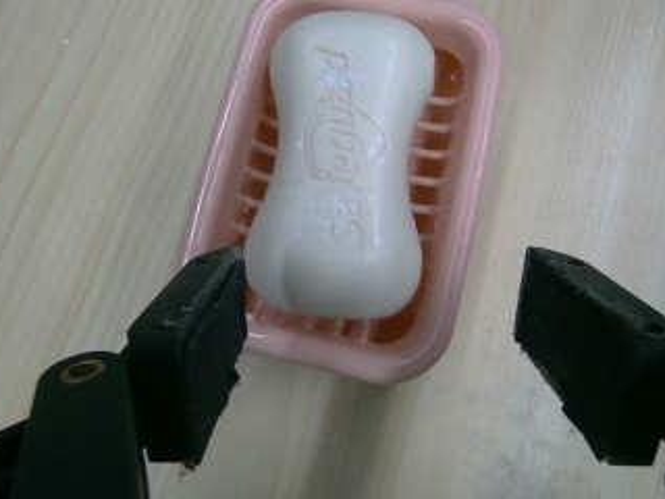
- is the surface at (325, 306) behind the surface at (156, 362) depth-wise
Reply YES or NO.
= YES
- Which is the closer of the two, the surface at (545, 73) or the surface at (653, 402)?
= surface at (653, 402)
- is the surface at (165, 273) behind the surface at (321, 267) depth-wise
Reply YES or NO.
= YES
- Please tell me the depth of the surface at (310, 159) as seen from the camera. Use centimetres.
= 12.4
